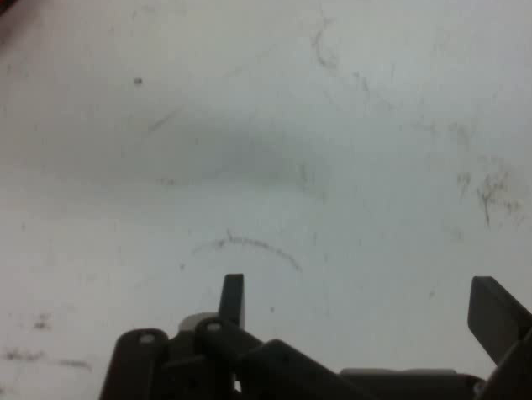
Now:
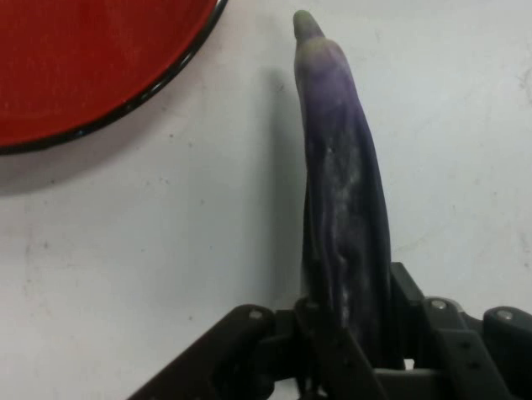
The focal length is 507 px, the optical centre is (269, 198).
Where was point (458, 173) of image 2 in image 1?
[254, 119]
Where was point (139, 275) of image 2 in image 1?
out of view
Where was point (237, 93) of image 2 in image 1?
[69, 39]
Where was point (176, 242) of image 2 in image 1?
[10, 167]
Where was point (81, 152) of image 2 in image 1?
out of view
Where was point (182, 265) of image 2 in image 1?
[15, 186]
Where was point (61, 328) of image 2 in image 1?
out of view
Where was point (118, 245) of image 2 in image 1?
out of view
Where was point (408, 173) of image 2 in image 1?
[215, 117]
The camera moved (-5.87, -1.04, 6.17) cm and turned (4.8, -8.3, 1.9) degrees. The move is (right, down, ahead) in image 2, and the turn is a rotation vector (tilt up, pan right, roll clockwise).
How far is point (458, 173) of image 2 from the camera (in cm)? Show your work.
Match in image 1: (254, 119)
Lens distortion: small
Corrected for the turn = (254, 119) rotated by (-4.8, 8.3, -1.9) degrees = (326, 161)
Shift in x = 326 - 458 = -132 px
Pixels from centre = 326 - 269 = 57 px
Depth = (focal length * move right - pixels from centre * move ahead) / shift = (507 * (-5.87) - 57 * 6.17) / (-132) = (-2976.09 - 351.69) / (-132) = -3327.78 / (-132) = 25.2 cm
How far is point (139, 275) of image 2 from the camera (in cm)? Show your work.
Match in image 1: out of view, so can't triangulate
Depth by eye: about 25.2 cm
